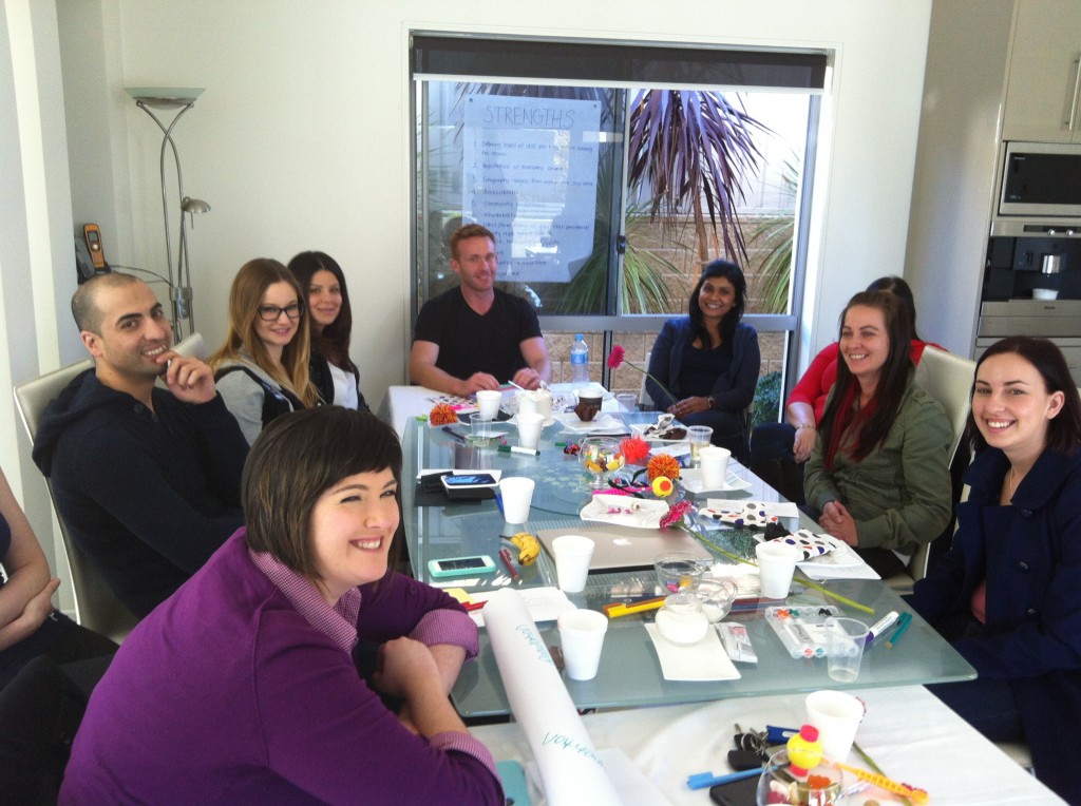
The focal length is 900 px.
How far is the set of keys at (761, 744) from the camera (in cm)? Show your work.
Edge pixels: (734, 732), (797, 732)
Actual size ≈ 8.3 cm
Apparent size = 797 - 734 = 63 px
Distance = focal length · actual size / apparent size = 900 · 8.3 / 63 = 118.6 cm
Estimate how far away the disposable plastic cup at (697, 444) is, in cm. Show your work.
Edge pixels: (697, 425), (697, 465)
Actual size ≈ 10.7 cm
Apparent size = 465 - 425 = 40 px
Distance = focal length · actual size / apparent size = 900 · 10.7 / 40 = 240.8 cm
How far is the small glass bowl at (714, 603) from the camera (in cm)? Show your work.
Edge pixels: (715, 578), (715, 624)
Actual size ≈ 7.7 cm
Apparent size = 624 - 578 = 46 px
Distance = focal length · actual size / apparent size = 900 · 7.7 / 46 = 150.7 cm
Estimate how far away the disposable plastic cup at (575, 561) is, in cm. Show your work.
Edge pixels: (572, 534), (572, 594)
Actual size ≈ 10.4 cm
Apparent size = 594 - 534 = 60 px
Distance = focal length · actual size / apparent size = 900 · 10.4 / 60 = 156.0 cm
